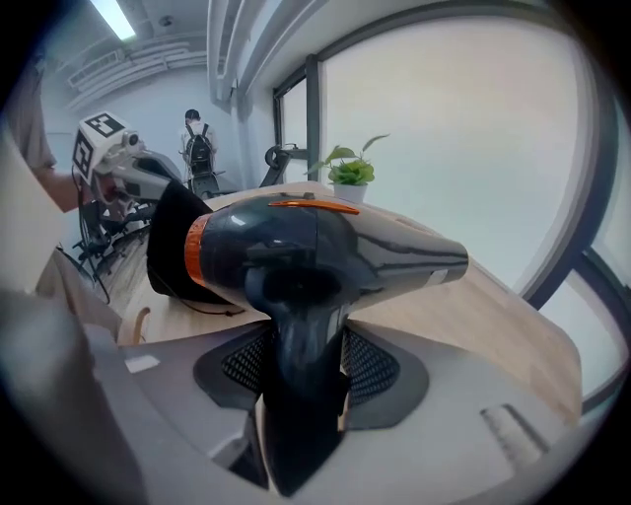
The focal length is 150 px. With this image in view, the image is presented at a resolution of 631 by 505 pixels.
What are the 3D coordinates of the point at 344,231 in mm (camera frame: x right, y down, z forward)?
(18, -10, 83)

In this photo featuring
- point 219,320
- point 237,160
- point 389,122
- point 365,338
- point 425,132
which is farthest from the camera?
point 237,160

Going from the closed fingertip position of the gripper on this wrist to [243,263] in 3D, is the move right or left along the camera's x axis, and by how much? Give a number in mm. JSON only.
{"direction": "left", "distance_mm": 34}

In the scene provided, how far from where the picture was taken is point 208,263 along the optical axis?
0.280 ft

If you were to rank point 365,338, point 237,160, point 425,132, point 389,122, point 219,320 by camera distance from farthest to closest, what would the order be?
1. point 237,160
2. point 389,122
3. point 425,132
4. point 219,320
5. point 365,338

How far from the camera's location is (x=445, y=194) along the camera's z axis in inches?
21.34

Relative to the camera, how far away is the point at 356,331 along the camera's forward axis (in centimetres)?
8.5

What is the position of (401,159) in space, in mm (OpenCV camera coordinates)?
(482, -485, 668)

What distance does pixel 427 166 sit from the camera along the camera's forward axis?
566 millimetres

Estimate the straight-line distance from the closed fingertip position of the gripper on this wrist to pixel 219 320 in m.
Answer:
0.157

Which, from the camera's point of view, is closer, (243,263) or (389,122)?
(243,263)

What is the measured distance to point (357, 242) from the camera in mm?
83

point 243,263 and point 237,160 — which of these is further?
point 237,160

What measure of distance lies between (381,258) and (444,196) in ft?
2.573

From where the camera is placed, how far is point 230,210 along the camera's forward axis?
0.296 feet

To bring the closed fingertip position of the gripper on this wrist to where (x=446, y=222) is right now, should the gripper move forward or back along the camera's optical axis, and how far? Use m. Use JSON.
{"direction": "forward", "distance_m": 0.473}

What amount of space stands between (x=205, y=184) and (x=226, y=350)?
2.707 m

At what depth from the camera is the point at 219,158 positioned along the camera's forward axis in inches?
83.04

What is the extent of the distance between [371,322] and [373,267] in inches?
5.52

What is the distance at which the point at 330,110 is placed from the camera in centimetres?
93.3

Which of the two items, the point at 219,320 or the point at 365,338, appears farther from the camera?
the point at 219,320

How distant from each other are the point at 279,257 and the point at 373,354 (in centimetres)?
7.3

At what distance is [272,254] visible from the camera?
0.078 meters

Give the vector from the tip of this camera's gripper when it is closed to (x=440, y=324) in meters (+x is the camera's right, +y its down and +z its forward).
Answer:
(0.195, 0.060, 0.060)

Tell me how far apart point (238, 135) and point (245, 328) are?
2.984 metres

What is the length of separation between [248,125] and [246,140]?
0.940 ft

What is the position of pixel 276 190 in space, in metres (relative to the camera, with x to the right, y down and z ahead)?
(-0.182, -0.289, 0.707)
